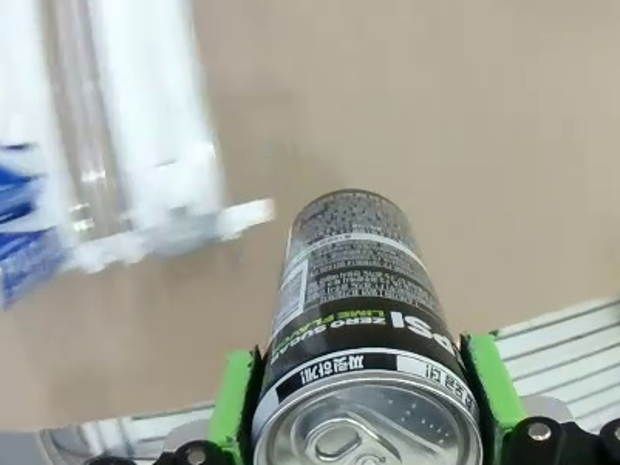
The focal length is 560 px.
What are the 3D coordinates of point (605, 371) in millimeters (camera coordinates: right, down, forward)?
(384, 188, 652)

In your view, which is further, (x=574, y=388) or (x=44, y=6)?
(x=574, y=388)

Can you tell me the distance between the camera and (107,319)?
430mm

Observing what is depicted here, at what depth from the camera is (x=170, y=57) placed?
0.390m

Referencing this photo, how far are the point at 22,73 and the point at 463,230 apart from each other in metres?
0.372

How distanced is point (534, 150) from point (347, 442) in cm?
36.5

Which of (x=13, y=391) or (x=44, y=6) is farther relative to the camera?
(x=13, y=391)

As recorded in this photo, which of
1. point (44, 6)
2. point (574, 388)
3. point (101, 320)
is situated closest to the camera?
point (44, 6)

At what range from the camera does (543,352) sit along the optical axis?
0.637 metres

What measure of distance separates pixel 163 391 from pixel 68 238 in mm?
148

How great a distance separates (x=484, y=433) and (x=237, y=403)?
0.243 feet

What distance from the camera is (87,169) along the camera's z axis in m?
0.401

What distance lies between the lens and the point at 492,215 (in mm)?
448

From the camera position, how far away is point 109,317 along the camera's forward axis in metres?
0.430

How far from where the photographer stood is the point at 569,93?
0.436 metres

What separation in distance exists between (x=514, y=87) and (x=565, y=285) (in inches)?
7.24

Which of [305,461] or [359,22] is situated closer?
[305,461]

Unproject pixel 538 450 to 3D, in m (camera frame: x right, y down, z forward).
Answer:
(0.057, 0.056, 0.128)

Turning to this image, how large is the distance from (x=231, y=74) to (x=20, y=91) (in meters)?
0.165

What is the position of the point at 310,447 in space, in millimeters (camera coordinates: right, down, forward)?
(0, 60, 150)

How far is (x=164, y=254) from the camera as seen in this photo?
42.4 cm

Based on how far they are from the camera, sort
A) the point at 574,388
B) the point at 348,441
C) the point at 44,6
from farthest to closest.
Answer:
1. the point at 574,388
2. the point at 44,6
3. the point at 348,441

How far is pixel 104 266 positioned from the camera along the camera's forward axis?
1.363ft
